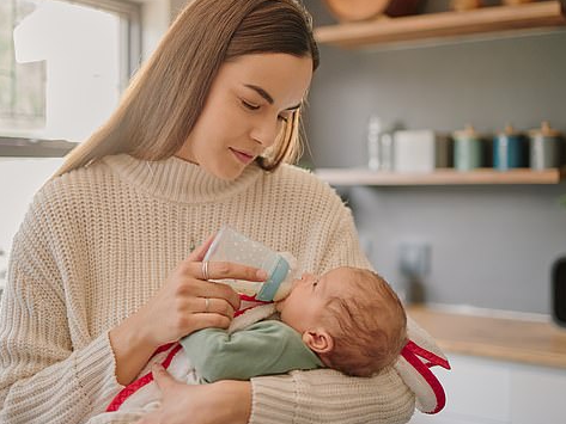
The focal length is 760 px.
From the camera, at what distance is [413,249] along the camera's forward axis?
335 centimetres

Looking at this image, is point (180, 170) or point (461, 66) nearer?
point (180, 170)

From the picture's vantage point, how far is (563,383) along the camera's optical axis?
2486mm

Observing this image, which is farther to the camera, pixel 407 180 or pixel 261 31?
pixel 407 180

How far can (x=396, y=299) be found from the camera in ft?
4.32

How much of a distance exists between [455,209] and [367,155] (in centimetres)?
48

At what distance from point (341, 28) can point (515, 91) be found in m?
0.75

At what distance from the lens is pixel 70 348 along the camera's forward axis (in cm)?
132

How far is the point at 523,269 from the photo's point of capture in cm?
314

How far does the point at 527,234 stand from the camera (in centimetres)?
312

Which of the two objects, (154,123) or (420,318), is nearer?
(154,123)

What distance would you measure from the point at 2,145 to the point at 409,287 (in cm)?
179

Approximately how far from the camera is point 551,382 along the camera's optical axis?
2502 millimetres

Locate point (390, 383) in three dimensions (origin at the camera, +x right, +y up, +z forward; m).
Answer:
(0.19, -0.30, 1.32)

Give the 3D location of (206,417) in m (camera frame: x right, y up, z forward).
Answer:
(-0.11, -0.30, 1.12)

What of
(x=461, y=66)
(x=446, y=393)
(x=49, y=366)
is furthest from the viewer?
(x=461, y=66)

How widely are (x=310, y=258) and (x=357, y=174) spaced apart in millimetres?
1815

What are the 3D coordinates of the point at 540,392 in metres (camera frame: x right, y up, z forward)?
(0.84, -0.59, 2.52)

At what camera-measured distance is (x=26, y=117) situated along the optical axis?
284 centimetres

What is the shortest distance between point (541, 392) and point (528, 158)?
971 mm

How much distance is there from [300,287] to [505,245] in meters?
2.05

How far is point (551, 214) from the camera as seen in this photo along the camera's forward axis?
308 cm

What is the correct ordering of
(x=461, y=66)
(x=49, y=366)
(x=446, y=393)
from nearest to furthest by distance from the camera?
(x=49, y=366), (x=446, y=393), (x=461, y=66)
